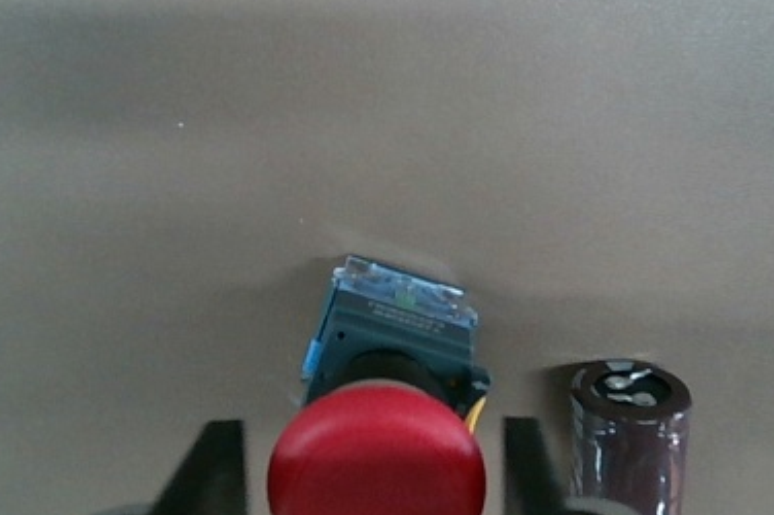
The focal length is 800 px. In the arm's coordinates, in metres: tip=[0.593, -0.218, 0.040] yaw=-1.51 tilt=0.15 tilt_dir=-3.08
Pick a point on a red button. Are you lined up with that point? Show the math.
Red button: pixel (379, 474)
Where the gripper would land: (374, 461)
Offset right in the image ≈ 0.003 m
Offset up in the image ≈ 0.015 m
Image right, in the arm's axes = (cos(yaw), sin(yaw)) = (cos(-1.51), sin(-1.51)) = (0.061, -0.998)
Image up, in the arm's axes = (-sin(yaw), cos(yaw)) = (0.998, 0.061)
Move = offset right * image right + offset up * image up = 0.003 * (0.061, -0.998) + 0.015 * (0.998, 0.061) = (0.015, -0.002) m
Target = tip + move = (0.593, -0.218) + (0.015, -0.002) = (0.608, -0.220) m
Distance to move = sqrt(0.015^2 + (-0.002)^2) = 0.015 m
Lined up (within 0.02 m)? 0.015 < 0.02, so yes
